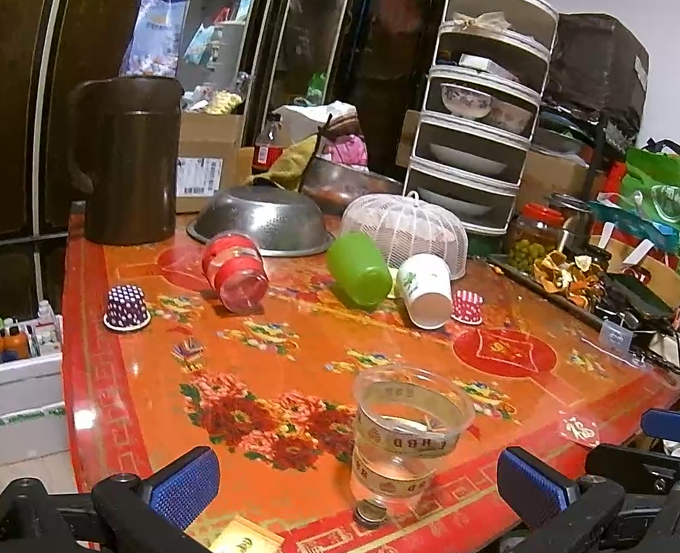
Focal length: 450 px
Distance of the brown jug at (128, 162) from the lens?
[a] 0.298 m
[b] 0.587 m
b
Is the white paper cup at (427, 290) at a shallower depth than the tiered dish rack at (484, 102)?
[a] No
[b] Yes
b
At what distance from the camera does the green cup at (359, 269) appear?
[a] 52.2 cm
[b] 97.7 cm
a
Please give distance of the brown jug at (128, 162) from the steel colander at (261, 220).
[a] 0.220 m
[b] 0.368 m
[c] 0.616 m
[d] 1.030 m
a
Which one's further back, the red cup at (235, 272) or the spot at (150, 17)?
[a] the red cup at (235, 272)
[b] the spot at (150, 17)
b
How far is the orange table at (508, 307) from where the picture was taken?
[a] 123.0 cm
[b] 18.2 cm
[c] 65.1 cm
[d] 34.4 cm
c
